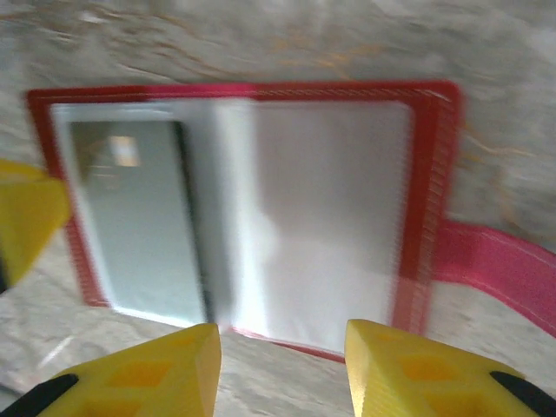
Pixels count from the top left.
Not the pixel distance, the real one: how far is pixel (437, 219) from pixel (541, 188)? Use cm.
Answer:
About 2.8 cm apart.
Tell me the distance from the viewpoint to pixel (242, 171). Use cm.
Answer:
Roughly 12.3 cm from the viewpoint.
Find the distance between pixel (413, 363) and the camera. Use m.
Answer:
0.071 m, roughly.
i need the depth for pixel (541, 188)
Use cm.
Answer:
About 9.3 cm.
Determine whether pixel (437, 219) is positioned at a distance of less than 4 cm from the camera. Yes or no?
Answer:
No.
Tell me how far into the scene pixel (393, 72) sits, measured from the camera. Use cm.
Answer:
Depth: 9.5 cm.
